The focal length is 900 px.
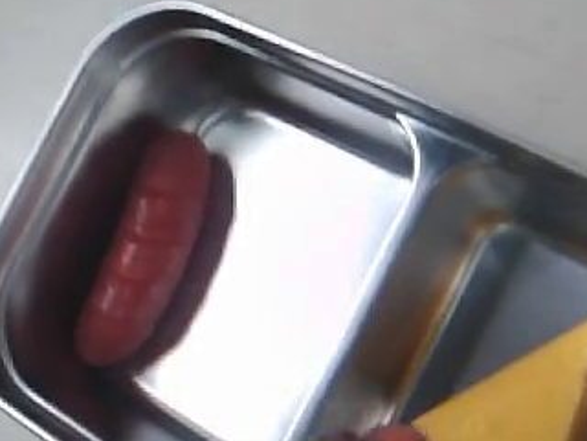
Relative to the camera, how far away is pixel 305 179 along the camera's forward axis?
355 millimetres

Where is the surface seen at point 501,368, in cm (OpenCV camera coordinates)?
(7.2, 5.1, 30.7)

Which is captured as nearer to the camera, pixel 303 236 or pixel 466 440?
pixel 466 440

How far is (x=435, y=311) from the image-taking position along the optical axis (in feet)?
1.044

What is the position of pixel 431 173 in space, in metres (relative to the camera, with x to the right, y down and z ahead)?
(0.044, -0.015, 0.283)

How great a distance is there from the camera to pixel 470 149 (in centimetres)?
28.2

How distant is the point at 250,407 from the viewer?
341 millimetres

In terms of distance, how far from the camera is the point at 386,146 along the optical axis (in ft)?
1.090

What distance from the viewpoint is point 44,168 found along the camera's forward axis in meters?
0.331

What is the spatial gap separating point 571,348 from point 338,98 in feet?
0.382

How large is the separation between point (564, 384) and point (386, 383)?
6.7cm

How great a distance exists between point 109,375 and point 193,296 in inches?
1.79

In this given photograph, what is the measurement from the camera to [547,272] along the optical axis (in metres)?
0.309

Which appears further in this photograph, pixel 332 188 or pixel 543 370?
pixel 332 188

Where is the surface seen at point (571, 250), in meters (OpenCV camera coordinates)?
(0.096, 0.010, 0.306)

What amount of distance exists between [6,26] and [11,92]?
1.33 inches

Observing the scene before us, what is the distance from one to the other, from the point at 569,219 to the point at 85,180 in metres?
0.176

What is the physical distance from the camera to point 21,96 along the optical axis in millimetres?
423

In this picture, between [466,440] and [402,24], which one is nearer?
[466,440]

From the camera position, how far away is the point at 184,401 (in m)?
0.353

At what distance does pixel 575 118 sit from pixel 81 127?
177 millimetres
